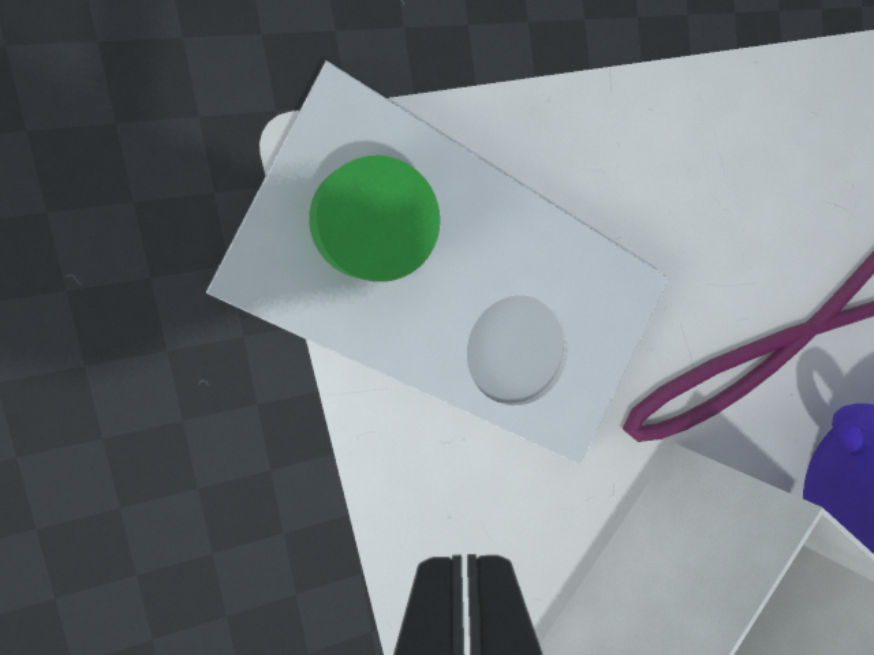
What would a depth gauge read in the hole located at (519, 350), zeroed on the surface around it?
Approximately 0.004 metres

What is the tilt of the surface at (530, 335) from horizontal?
Approximately 0 deg

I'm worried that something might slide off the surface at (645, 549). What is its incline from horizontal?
Approximately 90 deg

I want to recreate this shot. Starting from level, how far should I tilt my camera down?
Approximately 71 deg

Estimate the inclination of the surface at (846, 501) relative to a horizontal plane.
Approximately 85 deg

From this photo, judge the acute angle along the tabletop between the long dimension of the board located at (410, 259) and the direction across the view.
Approximately 28 deg

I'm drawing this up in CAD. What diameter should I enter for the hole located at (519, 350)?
Approximately 0.041 metres

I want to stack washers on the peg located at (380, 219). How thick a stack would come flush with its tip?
Approximately 0.019 metres

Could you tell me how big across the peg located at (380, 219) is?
Approximately 0.038 metres

